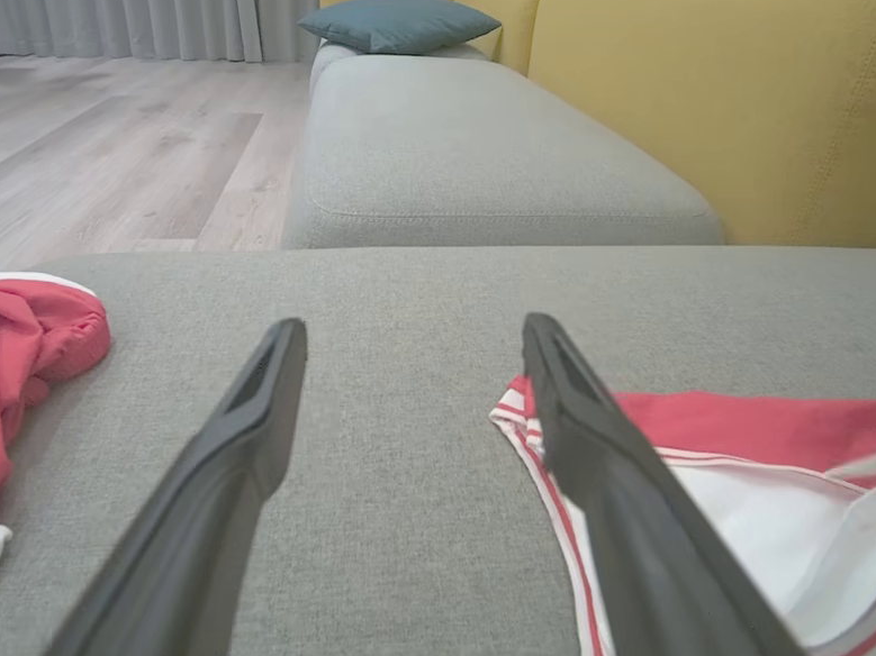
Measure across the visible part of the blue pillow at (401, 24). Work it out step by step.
True span ≈ 65.7 cm
Edges: (299, 24), (499, 24)
Span in the image = 499 − 299 = 200 px
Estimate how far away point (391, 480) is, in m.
0.252
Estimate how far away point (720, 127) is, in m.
0.768
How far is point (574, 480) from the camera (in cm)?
8.3
